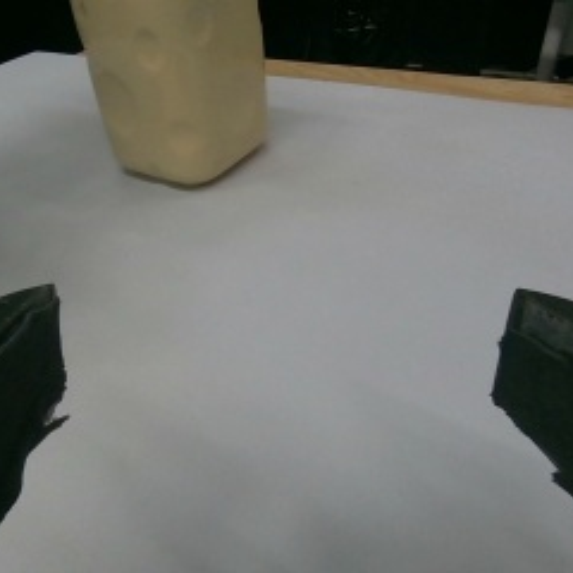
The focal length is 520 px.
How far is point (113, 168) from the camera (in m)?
0.350
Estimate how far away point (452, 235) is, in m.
0.245
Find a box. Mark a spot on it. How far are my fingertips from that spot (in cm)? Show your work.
Where the fingertips would meet: at (267, 316), depth ≈ 11.2 cm
Box: at (177, 91), depth ≈ 27.0 cm
Forward = object depth - fingertip depth = 27.0 - 11.2 = 15.8 cm
Right of the fingertips ≈ -3.4 cm
Down from the fingertips ≈ -10.7 cm
Distance = √(forward² + right² + down²) = √(15.8² + (-3.4)² + (-10.7)²) = 19.4 cm
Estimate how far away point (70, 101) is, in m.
0.471
